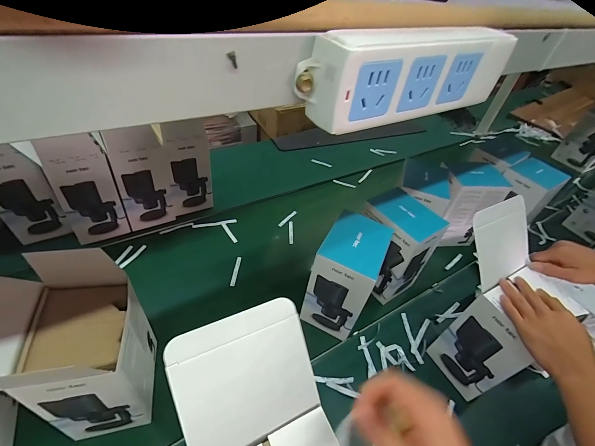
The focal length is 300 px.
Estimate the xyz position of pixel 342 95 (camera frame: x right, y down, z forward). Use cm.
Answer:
(2.5, -7.2, 17.1)

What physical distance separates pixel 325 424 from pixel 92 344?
1.045 feet

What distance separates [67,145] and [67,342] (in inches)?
16.44

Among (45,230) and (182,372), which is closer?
(182,372)

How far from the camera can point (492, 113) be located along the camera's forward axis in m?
1.489

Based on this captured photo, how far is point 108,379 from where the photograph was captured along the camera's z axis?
38.1cm

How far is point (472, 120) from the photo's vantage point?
5.163 ft

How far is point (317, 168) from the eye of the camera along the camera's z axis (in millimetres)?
1221

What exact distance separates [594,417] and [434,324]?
36.5 centimetres

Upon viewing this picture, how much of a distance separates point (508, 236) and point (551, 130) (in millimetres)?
1623

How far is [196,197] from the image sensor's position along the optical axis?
34.58 inches

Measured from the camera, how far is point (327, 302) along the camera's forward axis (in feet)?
2.038

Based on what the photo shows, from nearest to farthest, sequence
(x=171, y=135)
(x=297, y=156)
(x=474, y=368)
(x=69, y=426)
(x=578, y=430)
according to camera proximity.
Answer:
(x=578, y=430) < (x=69, y=426) < (x=474, y=368) < (x=171, y=135) < (x=297, y=156)

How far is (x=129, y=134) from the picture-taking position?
2.162ft

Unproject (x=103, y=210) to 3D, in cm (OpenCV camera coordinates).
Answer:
(-47.8, -3.2, 74.3)

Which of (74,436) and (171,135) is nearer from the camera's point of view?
(74,436)

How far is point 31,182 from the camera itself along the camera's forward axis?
66.6 cm

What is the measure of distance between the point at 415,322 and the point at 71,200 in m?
0.843

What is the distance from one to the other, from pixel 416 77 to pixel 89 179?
727 mm

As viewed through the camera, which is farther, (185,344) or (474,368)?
(474,368)

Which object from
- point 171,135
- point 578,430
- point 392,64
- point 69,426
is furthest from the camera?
point 171,135

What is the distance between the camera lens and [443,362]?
25.37 inches

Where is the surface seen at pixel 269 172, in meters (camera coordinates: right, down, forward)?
(-0.116, -0.206, 1.235)
